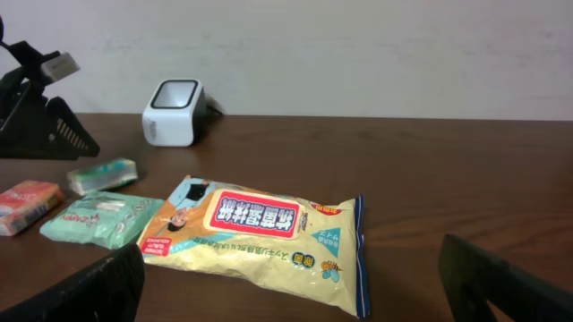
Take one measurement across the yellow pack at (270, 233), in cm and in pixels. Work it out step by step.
Actual span ≈ 20.0 cm
Endpoints: (162, 206), (362, 257)
Span in the image = sqrt((362 - 162)^2 + (257 - 206)^2) = 206 px
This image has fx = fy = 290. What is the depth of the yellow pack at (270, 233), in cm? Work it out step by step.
Distance from the camera = focal length * actual span / span in the image = 290 * 20.0 / 206 = 28.2 cm
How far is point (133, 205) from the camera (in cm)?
31.9
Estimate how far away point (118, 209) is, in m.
0.314
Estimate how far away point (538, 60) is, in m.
0.503
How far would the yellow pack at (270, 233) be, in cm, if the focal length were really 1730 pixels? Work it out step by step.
Distance from the camera = focal length * actual span / span in the image = 1730 * 20.0 / 206 = 168.0 cm
